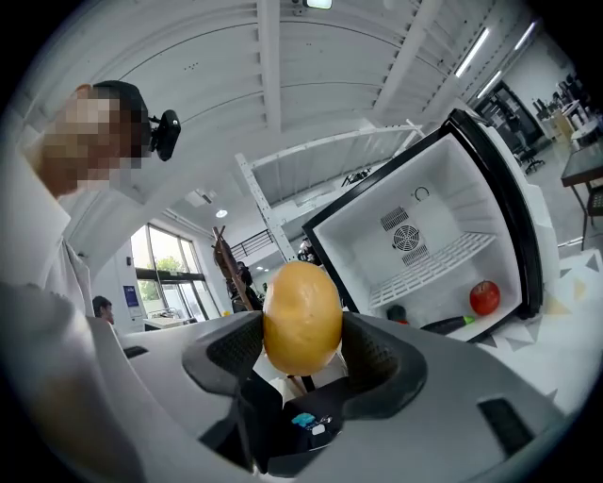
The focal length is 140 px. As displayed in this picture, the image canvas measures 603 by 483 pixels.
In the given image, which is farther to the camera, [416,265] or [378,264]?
[378,264]

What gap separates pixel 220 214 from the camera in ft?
17.107

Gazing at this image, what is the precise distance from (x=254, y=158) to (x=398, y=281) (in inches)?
72.33

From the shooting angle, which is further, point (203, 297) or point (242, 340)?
point (203, 297)

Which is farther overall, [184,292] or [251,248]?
[251,248]

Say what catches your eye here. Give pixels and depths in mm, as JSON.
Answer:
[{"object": "yellow-orange fruit", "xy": [301, 316], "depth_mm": 93}]

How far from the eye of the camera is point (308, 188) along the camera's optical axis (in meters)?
1.405

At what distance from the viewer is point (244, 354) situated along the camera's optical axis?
7.8cm

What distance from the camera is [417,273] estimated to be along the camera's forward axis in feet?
1.052

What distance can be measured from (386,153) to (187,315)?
576.5 centimetres

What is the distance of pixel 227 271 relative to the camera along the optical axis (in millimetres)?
863

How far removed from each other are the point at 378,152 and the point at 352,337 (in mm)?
1845

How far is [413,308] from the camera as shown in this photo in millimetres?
373

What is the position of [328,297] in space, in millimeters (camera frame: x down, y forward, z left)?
(42, 101, -20)

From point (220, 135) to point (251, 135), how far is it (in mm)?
367

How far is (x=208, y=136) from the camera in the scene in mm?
1190

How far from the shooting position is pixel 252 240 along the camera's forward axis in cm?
614.2

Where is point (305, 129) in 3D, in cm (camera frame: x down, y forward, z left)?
(-139.7, 152.5, -4.8)
